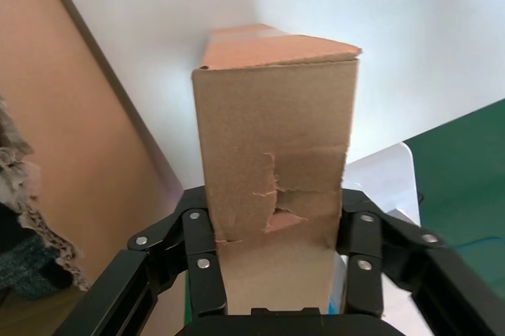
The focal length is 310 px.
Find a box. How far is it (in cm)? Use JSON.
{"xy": [273, 80], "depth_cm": 9.5}
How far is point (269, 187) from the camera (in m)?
0.113
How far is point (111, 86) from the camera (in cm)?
31.7
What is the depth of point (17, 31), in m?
0.187
